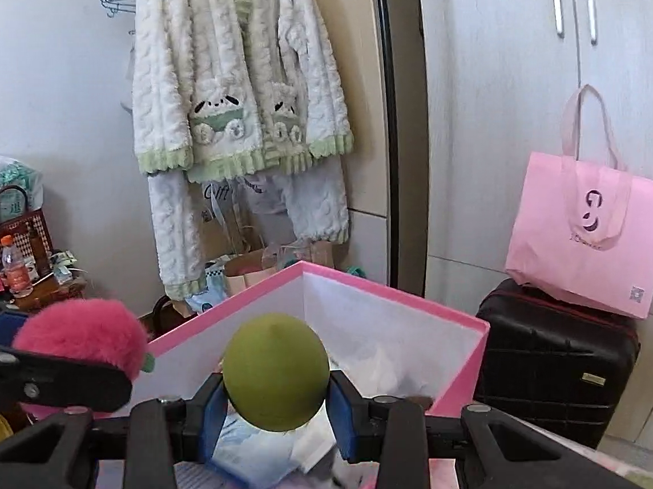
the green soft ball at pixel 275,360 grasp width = 34 millimeters
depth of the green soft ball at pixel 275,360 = 127 millimeters
